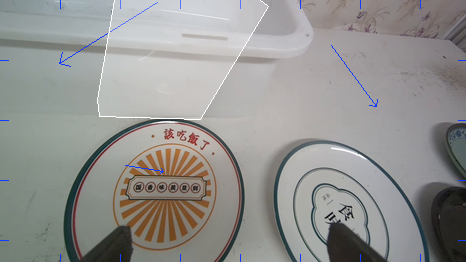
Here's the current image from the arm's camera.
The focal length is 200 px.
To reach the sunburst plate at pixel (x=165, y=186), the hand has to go left.
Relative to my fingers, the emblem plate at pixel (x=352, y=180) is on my right.
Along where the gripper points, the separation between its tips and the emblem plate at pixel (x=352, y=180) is 0.15 meters.
